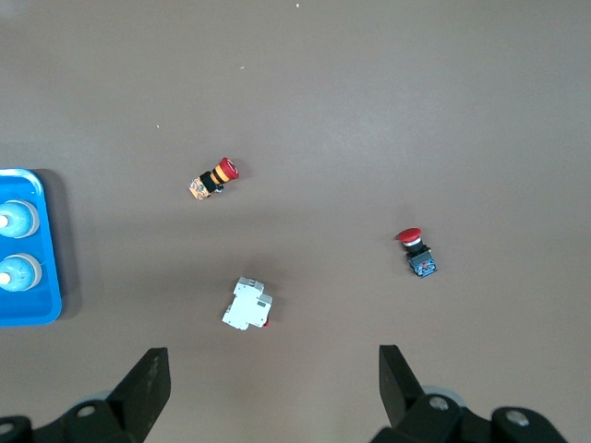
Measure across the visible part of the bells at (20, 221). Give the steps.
Physical size ≈ 6.0 cm
Edge pixels: (20, 200), (20, 237)
Apparent size = 237 - 200 = 37 px
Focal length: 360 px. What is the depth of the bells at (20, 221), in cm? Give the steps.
Distance = focal length * physical size / apparent size = 360 * 6.0 / 37 = 58.4 cm
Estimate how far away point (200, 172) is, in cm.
59.2
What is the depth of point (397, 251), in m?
0.61
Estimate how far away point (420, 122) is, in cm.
57.5
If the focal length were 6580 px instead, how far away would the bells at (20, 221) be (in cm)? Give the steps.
Distance = focal length * physical size / apparent size = 6580 * 6.0 / 37 = 1067.0 cm
